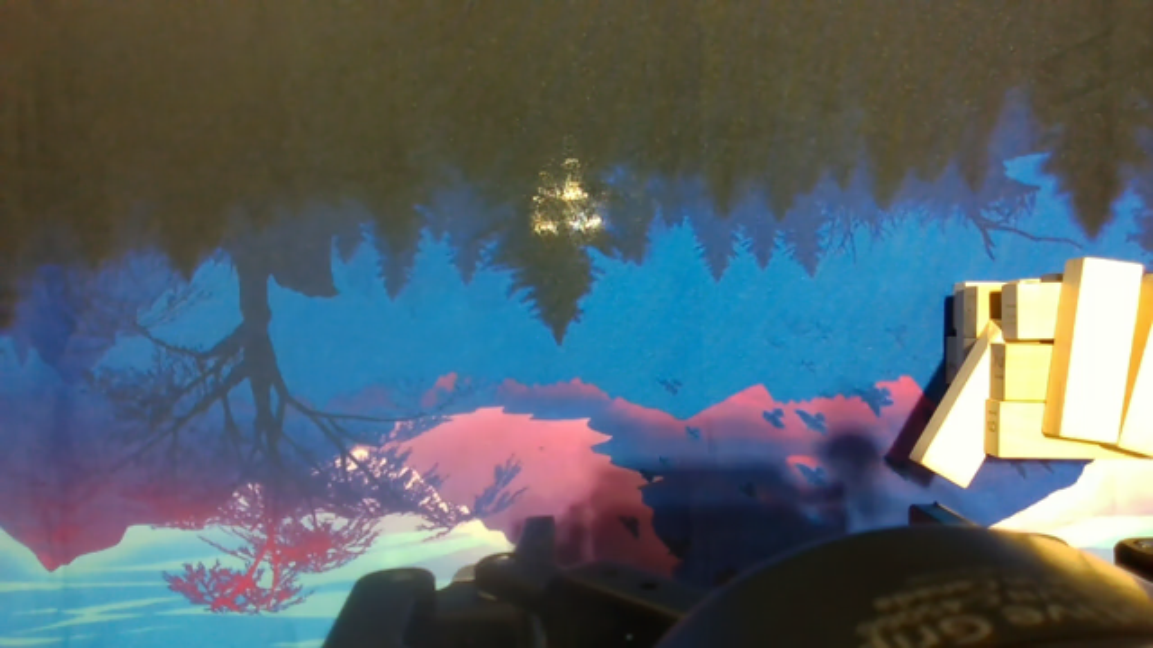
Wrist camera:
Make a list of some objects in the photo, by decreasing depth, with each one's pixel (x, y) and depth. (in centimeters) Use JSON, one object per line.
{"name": "wooden block", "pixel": [957, 348], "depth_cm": 40.8}
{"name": "wooden block", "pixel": [980, 303], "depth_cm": 38.1}
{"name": "wooden block", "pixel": [950, 445], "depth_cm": 36.8}
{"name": "wooden block", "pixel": [1013, 431], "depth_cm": 35.3}
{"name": "wooden block", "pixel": [1018, 369], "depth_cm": 35.3}
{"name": "wooden block", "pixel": [1029, 310], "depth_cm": 35.2}
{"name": "wooden block", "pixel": [1099, 297], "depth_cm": 33.9}

